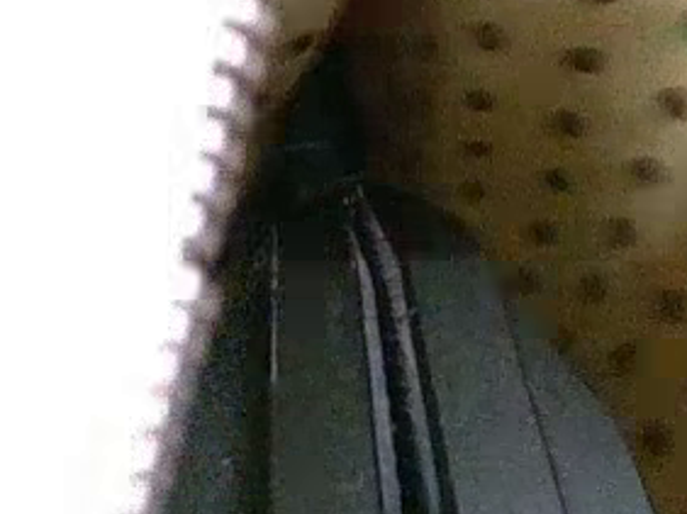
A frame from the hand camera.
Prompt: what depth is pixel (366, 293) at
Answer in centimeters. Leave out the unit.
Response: 7.3

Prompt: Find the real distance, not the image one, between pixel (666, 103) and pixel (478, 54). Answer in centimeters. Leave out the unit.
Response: 1.6

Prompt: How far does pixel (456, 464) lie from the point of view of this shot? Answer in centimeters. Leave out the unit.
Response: 6.3

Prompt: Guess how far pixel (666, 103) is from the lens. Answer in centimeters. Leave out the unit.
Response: 7.6

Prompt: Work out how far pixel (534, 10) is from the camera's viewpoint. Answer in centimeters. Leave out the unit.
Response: 7.8

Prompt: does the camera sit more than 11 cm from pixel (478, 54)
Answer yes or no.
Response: no

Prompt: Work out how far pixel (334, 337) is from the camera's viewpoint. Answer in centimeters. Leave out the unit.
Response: 7.0

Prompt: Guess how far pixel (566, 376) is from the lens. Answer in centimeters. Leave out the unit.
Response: 6.9

